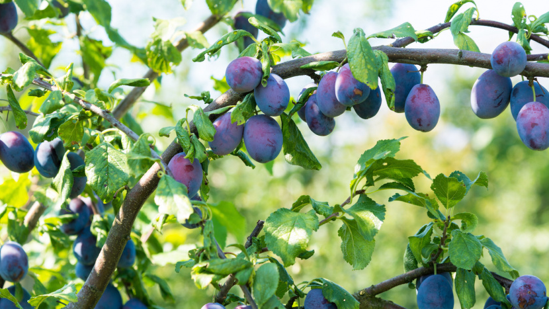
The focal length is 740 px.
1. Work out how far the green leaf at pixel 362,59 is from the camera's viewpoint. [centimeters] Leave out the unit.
57.7
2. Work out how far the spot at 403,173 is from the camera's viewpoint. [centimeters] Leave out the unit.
66.7
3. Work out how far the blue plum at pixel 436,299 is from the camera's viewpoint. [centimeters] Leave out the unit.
69.6
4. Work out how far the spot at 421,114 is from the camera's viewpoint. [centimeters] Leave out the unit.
65.8
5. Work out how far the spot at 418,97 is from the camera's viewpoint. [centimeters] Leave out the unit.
66.1
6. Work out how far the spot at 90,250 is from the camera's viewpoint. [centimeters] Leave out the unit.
88.5
